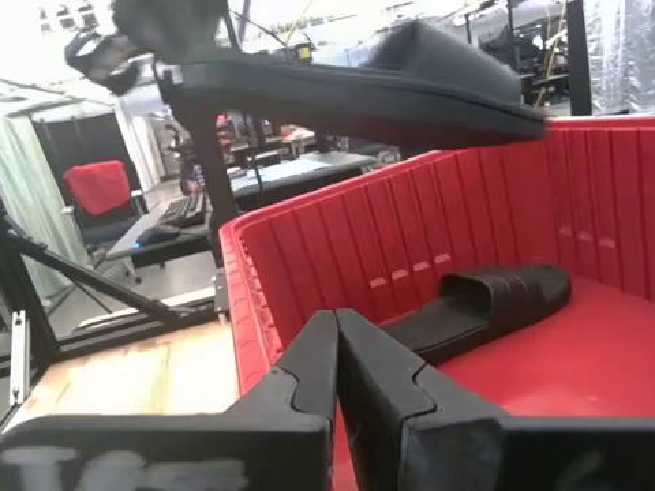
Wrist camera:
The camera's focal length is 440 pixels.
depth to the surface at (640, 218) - 507 mm
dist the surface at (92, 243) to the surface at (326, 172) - 4005 mm
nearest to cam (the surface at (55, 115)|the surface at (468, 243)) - The surface at (468, 243)
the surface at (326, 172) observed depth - 1252 mm
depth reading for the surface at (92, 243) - 4413 mm
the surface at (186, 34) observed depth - 285 mm
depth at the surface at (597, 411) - 397 mm
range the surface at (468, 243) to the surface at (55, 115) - 5093 mm
